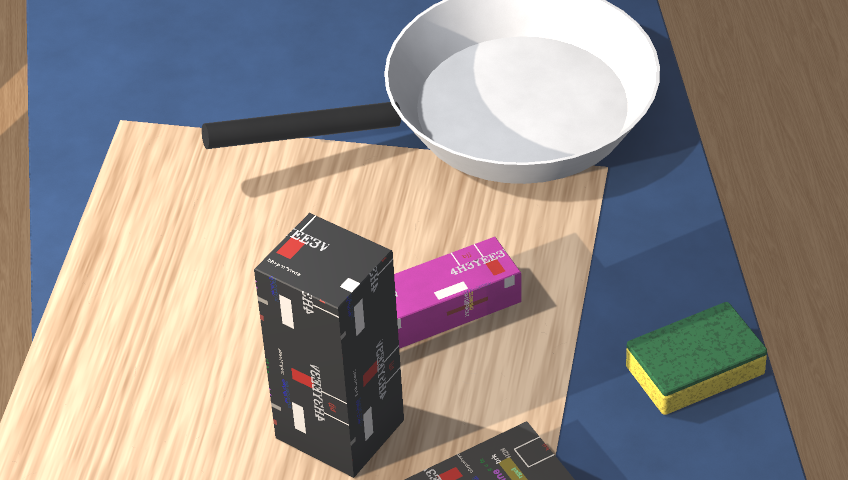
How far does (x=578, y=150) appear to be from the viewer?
2.062 m

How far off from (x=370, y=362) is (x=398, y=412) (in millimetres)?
91

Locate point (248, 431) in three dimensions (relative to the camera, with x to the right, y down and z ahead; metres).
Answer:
(-0.137, 0.149, 1.858)

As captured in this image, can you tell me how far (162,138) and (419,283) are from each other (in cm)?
31.9

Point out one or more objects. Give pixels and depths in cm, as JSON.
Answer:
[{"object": "sponge", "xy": [696, 357], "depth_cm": 185.7}, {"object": "box", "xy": [331, 343], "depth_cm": 171.9}]

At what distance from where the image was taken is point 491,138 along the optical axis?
6.813 feet

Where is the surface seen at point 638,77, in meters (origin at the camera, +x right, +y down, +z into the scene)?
(0.189, -0.143, 2.098)

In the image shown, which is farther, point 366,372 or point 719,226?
point 719,226

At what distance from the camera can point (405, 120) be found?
6.681 feet

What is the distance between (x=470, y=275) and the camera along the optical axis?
6.289 feet

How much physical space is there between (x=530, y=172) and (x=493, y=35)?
0.204 meters

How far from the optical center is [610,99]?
2106mm

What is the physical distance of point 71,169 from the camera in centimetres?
207.7

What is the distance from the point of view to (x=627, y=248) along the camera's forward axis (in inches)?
78.09

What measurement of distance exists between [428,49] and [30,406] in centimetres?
50.6

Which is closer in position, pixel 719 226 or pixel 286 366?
pixel 286 366

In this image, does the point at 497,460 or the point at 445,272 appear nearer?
the point at 497,460

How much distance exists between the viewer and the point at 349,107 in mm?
2042
